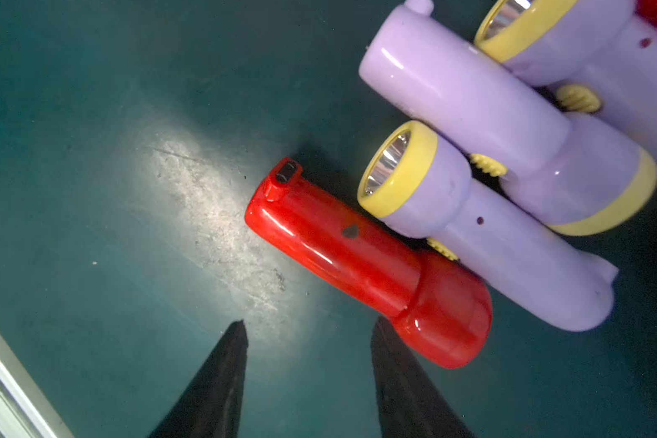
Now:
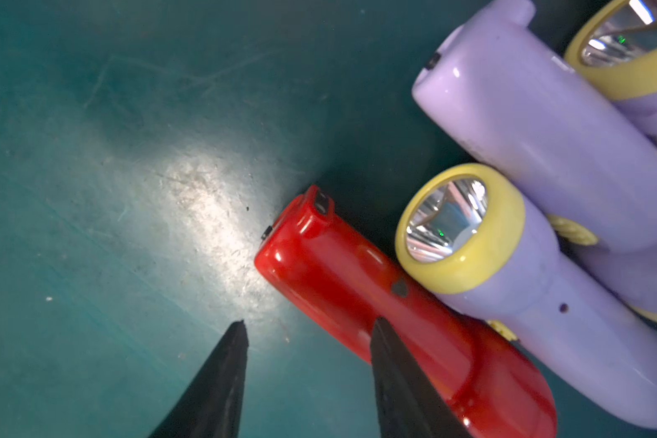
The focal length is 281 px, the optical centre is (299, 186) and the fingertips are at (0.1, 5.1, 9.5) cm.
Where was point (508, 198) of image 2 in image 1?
[423, 137]
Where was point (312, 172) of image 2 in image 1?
[293, 144]
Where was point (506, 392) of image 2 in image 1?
[448, 295]
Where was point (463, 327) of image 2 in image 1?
[413, 253]
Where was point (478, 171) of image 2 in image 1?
[409, 125]
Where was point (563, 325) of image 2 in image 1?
[485, 236]
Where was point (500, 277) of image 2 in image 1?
[420, 193]
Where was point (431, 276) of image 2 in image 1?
[374, 205]
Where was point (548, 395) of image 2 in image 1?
[483, 298]
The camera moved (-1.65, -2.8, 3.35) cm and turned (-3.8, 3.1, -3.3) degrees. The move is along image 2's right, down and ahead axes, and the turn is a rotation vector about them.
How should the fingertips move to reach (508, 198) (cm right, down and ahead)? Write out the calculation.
Same point in image 1: (423, 137)
Lens distortion: small
Without the rotation = (423, 137) rotated by (3.8, -3.1, 3.3) degrees = (410, 126)
Parallax in x = 410 - 508 = -98 px
Pixels from centre = 410 - 299 = 111 px
Depth = (focal length * move right - pixels from centre * move ahead) / parallax = (281 * (-1.65) - 111 * 3.35) / (-98) = (-463.65 - 371.85) / (-98) = -835.5 / (-98) = 8.5 cm
Right of the camera = (x - centre x) * depth / focal length = (508 - 299) * 8.5 / 281 = 6.3 cm
Down from the camera = (y - centre y) * depth / focal length = (198 - 186) * 8.5 / 281 = 0.4 cm
From the fingertips = (right, down, depth) - fingertips = (6.3, 0.4, 8.5) - (0.1, 5.1, 9.5) = (6.2, -4.7, -1.0) cm
Would closing now pinch that exact spot? no
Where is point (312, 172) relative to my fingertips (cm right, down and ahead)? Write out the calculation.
Same point in image 1: (293, 144)
Lens distortion: small
Without the rotation = (293, 144) rotated by (3.8, -3.1, 3.3) degrees = (281, 124)
Parallax in y = 124 - 172 = -48 px
Pixels from centre = 124 - 186 = -62 px
Depth = (focal length * move down - pixels from centre * move ahead) / parallax = (281 * (-2.8) - (-62) * 3.35) / (-48) = (-786.8 - (-207.7)) / (-48) = -579.1 / (-48) = 12.1 cm
Right of the camera = (x - centre x) * depth / focal length = (312 - 299) * 12.1 / 281 = 0.6 cm
Down from the camera = (y - centre y) * depth / focal length = (172 - 186) * 12.1 / 281 = -0.6 cm
From the fingertips = (right, down, depth) - fingertips = (0.6, -0.6, 12.1) - (0.1, 5.1, 9.5) = (0.5, -5.7, 2.6) cm
Would closing now pinch that exact spot? no
